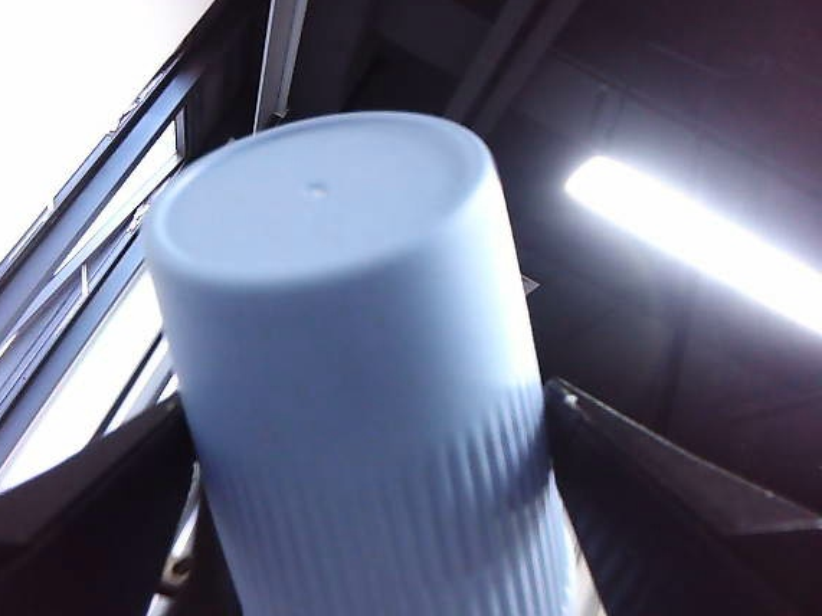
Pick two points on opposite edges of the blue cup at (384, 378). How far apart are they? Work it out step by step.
Actual span: about 5.8 cm
Endpoints: (188, 419), (533, 348)
Apparent span = sqrt((533 - 188)^2 + (419 - 348)^2) = 352 px
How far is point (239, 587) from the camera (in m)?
0.115
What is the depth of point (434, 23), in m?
2.877
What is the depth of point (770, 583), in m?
0.070
